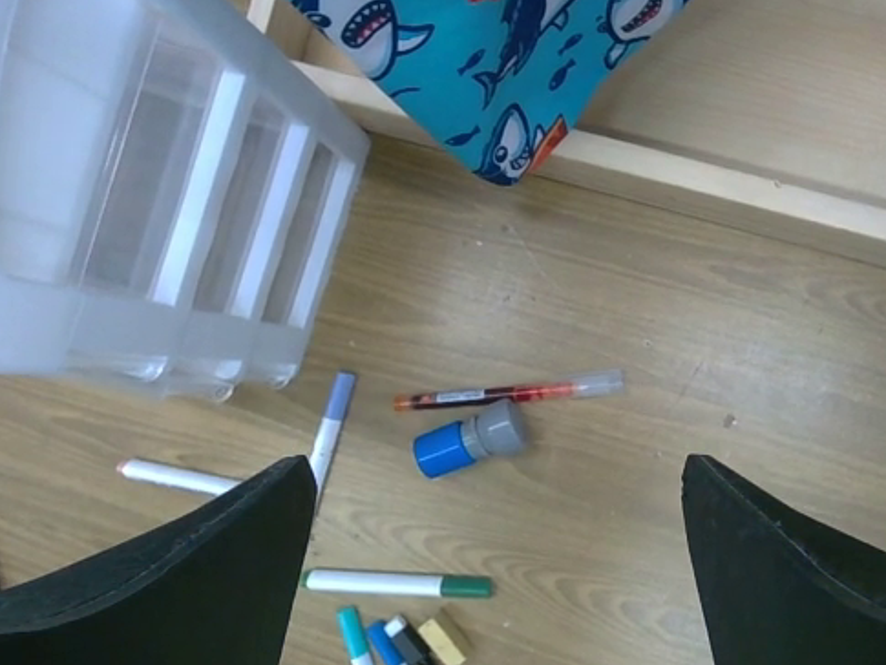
[request] If every pixel's x were replaced by width minus x, which side would the raised wooden ledge @ 885,156 land on, left or right?
[reply] left
[request] Does nudging the green-capped marker @ 391,583 on its right side, as the camera sees it, move it farther or closer, relative to the raised wooden ledge @ 885,156?
[reply] farther
